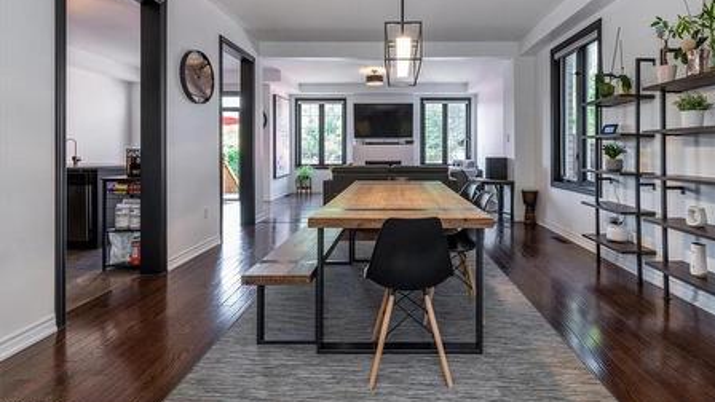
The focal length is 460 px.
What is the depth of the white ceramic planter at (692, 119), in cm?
283.0
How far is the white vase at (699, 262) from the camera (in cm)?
275.4
